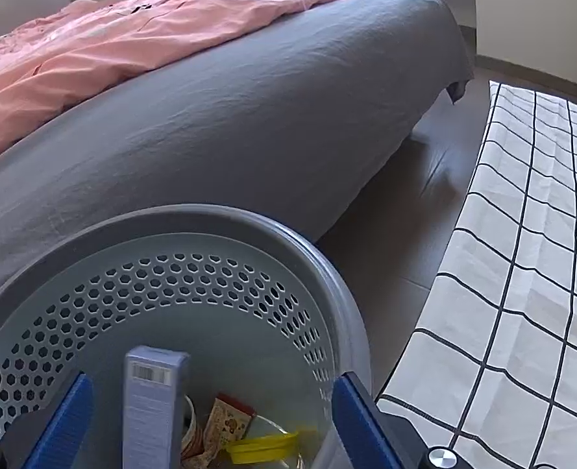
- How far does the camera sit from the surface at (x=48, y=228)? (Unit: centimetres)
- About 29.8 centimetres
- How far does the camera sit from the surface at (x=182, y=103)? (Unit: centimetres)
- About 40.7 centimetres
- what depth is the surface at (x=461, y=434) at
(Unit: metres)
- About 0.150 metres
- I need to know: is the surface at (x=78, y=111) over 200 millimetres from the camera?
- Yes
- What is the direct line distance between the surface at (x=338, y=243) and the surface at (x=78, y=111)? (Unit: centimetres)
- About 65.1 centimetres
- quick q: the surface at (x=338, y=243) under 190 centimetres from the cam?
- Yes
